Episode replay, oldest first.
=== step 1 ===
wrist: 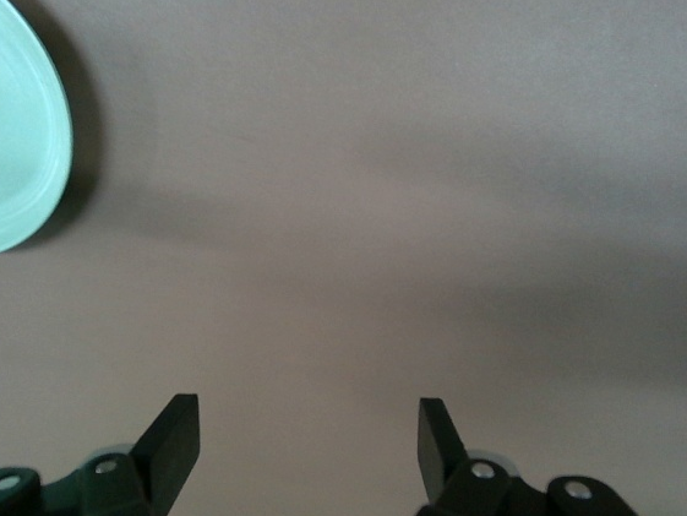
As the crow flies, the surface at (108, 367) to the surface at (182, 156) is 19.4 centimetres.
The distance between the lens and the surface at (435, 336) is 38.7 centimetres.
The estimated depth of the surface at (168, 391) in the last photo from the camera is 40.2 centimetres.
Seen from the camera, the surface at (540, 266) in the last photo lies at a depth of 36.5 centimetres.
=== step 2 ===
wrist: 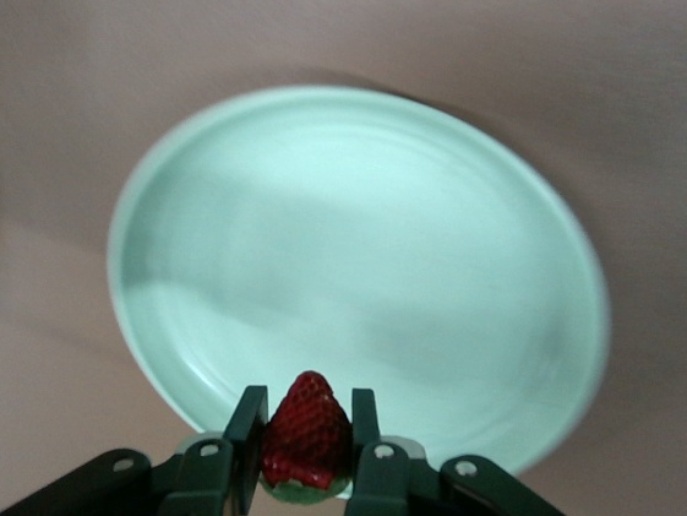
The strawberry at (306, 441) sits 13.2 centimetres from the camera.
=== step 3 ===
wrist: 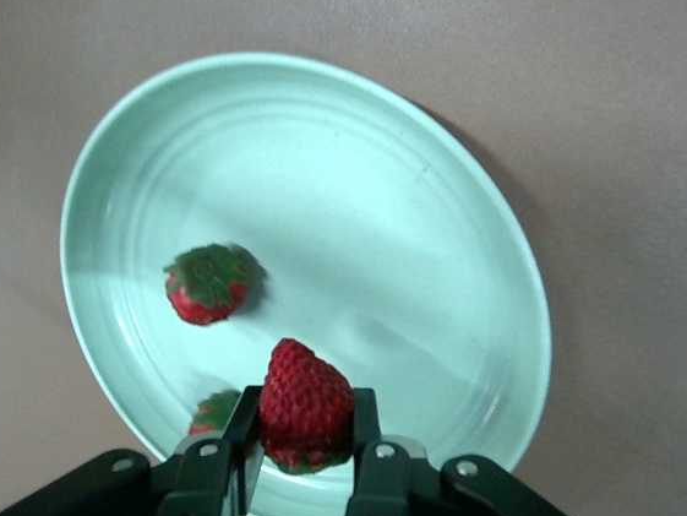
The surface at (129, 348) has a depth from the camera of 22.6 centimetres.
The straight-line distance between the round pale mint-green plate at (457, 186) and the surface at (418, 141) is 1.9 centimetres.
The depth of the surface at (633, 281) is 15.8 centimetres.
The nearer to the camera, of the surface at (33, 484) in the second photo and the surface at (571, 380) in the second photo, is the surface at (571, 380) in the second photo.
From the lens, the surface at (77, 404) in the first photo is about 40.6 centimetres away.
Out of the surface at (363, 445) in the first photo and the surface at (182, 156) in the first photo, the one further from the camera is the surface at (363, 445) in the first photo.
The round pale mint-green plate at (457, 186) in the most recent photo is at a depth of 15.4 centimetres.
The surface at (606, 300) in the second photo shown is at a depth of 19.0 centimetres.
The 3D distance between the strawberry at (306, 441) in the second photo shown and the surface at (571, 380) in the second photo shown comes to 11.1 centimetres.
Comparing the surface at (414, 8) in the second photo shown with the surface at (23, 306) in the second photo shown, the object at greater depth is the surface at (23, 306) in the second photo shown.
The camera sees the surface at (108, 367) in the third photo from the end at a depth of 39.2 centimetres.
